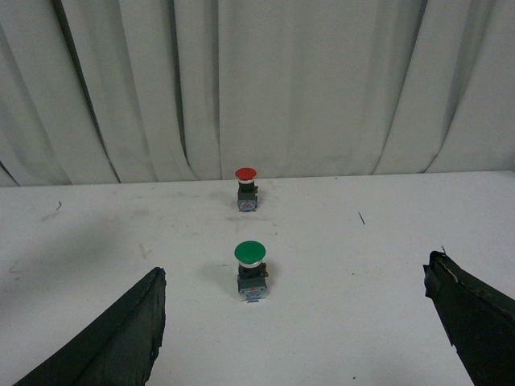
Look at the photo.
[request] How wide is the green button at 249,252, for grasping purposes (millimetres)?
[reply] 35 millimetres
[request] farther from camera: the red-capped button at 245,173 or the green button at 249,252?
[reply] the red-capped button
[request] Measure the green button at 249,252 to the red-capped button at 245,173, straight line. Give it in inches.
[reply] 8.6 inches
